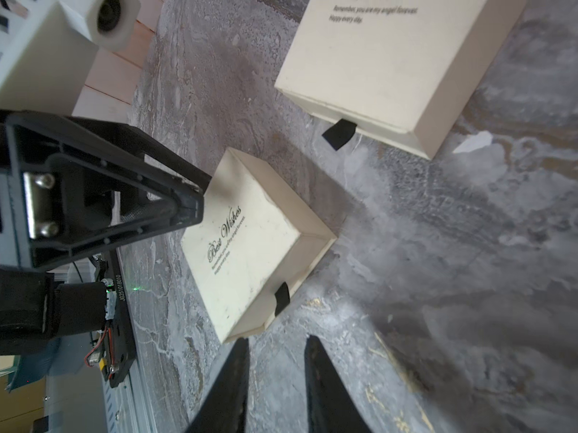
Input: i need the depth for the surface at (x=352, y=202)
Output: 13.3 cm
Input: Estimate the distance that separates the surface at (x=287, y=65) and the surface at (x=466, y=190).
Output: 9.9 cm
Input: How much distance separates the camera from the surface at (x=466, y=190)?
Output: 10.2 cm
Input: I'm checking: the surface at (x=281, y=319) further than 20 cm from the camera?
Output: No
